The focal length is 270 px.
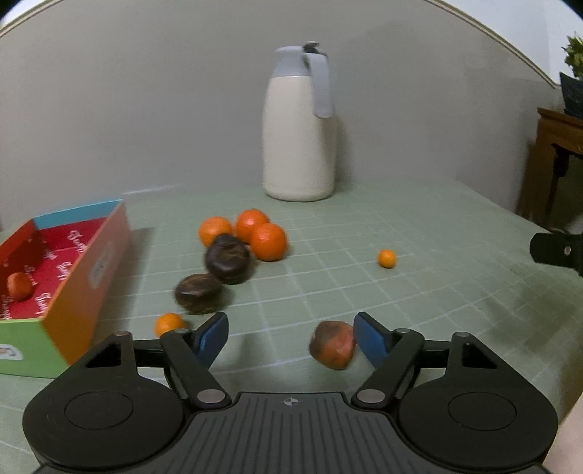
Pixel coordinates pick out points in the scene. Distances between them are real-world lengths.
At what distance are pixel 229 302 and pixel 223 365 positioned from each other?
6.8 centimetres

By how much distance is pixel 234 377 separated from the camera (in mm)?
158

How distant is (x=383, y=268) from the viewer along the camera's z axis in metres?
0.272

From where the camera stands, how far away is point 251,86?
45.5cm

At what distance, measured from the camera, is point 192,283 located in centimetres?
20.1

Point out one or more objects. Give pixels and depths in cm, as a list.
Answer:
- reddish-brown fruit (333, 345): 16.2 cm
- red box (73, 292): 15.1 cm
- white jug (299, 128): 38.7 cm

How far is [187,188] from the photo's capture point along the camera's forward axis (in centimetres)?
51.5

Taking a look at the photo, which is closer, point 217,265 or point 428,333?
point 428,333

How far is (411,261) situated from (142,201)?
1.539ft

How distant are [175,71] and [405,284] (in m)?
0.524

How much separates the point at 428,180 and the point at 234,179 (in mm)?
497

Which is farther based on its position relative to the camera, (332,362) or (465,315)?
(465,315)

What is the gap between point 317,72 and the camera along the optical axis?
318mm

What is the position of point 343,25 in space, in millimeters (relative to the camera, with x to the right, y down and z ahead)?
(112, -480, 420)

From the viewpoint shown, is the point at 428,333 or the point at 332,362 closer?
the point at 332,362

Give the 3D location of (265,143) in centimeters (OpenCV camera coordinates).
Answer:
(-4.3, -18.1, 43.0)

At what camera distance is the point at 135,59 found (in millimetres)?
363

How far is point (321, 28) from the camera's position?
0.419 m
